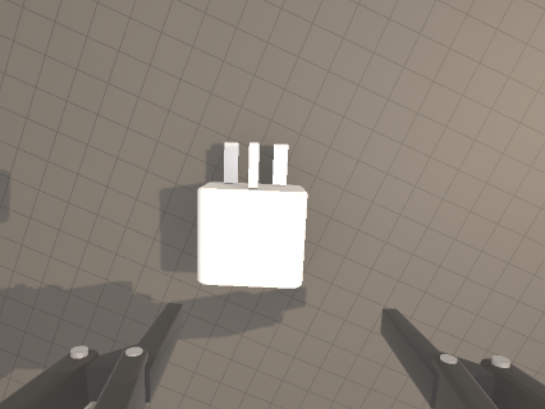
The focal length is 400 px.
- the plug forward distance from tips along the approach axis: 10 millimetres
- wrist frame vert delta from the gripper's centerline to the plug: 35 millimetres up
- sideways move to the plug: 12 millimetres to the left
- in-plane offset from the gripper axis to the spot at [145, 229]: 65 millimetres to the left, 27 millimetres up
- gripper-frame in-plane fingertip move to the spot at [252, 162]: 12 millimetres to the left, 60 millimetres up
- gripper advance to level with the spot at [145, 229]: 46 millimetres
